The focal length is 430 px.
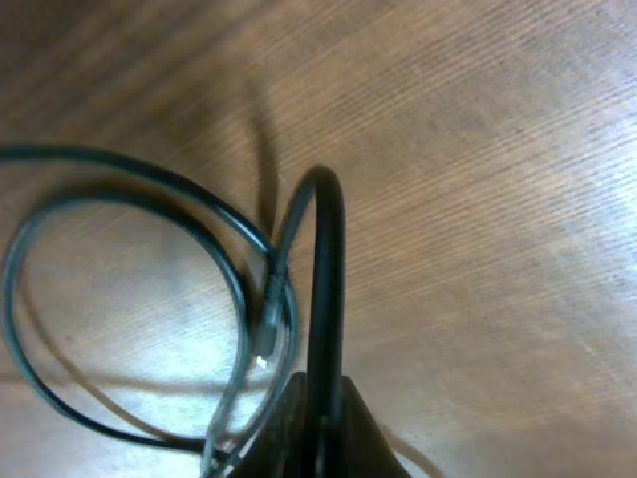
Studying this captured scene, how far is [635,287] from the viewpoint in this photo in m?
0.138

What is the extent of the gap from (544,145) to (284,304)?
0.107 m

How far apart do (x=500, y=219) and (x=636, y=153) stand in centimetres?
4.1

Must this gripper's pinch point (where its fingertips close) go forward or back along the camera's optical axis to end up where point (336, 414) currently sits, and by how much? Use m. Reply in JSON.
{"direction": "back", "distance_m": 0.022}

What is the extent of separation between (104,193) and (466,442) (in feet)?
0.609

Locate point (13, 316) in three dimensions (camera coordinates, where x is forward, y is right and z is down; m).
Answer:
(0.223, -0.157, 0.040)

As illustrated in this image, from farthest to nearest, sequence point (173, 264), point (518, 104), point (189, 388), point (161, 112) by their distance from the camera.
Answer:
point (189, 388), point (173, 264), point (161, 112), point (518, 104)

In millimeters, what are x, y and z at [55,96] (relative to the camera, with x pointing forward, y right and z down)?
(156, -95, -52)

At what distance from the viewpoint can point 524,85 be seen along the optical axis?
11.9 centimetres

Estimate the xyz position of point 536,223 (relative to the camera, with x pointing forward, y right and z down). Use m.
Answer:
(0.136, 0.070, -0.005)

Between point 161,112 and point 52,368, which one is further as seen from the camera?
point 52,368

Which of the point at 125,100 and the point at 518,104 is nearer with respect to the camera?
the point at 518,104

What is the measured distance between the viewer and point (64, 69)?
5.92 inches

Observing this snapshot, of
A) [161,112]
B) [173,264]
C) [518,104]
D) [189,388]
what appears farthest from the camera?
[189,388]

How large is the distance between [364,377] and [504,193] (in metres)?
0.098

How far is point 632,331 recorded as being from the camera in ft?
0.478

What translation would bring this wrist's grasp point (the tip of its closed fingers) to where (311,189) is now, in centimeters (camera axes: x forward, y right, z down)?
(5.4, -0.4, -5.2)

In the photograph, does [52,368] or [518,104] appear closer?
[518,104]

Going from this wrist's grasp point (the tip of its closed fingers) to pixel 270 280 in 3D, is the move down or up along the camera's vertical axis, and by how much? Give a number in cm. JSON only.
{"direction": "up", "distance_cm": 1.8}

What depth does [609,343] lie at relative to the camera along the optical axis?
15.0 cm

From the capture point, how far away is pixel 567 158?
0.125m

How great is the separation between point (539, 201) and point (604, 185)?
0.059 ft

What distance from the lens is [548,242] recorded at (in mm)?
138

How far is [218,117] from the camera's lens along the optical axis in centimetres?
14.5

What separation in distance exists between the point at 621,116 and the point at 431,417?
13.7cm

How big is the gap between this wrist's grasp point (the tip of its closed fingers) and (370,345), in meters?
0.084

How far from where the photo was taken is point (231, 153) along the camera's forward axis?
0.150 meters
